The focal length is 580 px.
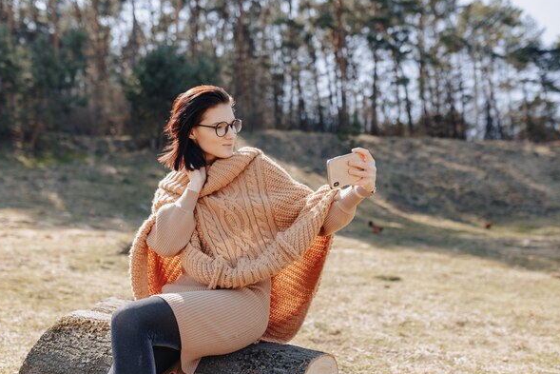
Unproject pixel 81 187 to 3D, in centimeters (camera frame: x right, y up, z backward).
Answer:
(-589, 0, -1715)

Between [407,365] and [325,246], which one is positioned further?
[407,365]

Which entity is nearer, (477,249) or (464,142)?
(477,249)

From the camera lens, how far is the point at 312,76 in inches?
1258

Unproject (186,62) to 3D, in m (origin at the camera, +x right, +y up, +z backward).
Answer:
(-3.46, 4.63, -21.44)

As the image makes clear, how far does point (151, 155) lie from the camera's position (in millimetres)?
22182

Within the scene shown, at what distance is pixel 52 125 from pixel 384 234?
42.9ft

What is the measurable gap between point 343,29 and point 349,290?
840 inches

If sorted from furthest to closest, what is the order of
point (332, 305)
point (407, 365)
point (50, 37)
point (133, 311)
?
point (50, 37), point (332, 305), point (407, 365), point (133, 311)

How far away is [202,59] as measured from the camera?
21824 mm

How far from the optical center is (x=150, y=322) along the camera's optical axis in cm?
225

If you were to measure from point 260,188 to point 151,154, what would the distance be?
20.0 meters

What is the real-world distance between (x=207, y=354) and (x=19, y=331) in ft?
10.2

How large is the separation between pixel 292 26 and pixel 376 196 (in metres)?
9.92

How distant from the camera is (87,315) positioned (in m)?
3.13

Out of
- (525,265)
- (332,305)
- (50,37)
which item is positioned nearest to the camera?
(332,305)

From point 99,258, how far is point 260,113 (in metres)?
20.6

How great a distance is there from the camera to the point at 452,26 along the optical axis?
31574mm

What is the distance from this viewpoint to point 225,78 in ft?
95.1

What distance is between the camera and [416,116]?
33.2 meters

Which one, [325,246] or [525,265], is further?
[525,265]

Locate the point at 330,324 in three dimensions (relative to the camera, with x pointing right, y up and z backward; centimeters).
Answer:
(53, -144, -602)

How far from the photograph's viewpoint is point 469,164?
83.0 feet
